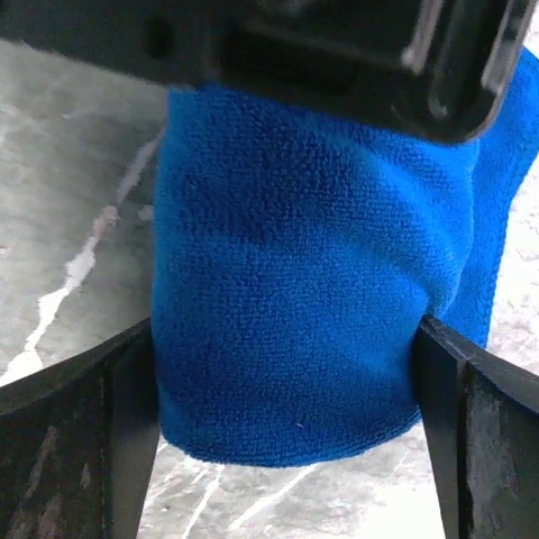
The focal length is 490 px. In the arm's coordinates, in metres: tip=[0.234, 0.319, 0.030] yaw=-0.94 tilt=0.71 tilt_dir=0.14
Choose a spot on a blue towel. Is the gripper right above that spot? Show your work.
Blue towel: at (332, 219)
Going straight down, the gripper lands at: (294, 328)
Offset right in the picture ≈ -0.004 m
Offset up in the picture ≈ 0.040 m
Picture right, in the arm's axes = (cos(yaw), sin(yaw)) = (cos(-0.94), sin(-0.94)) = (0.590, -0.808)
Picture up, in the arm's axes = (-sin(yaw), cos(yaw)) = (0.808, 0.590)
Move = offset right · picture right + offset up · picture up = -0.004 · (0.590, -0.808) + 0.040 · (0.808, 0.590) = (0.030, 0.027) m
Goal = tip + move = (0.234, 0.319) + (0.030, 0.027) = (0.264, 0.346) m
Distance to move = √(0.030² + 0.027²) = 0.040 m
Lined up (within 0.02 m)? 0.040 ≥ 0.02, so no
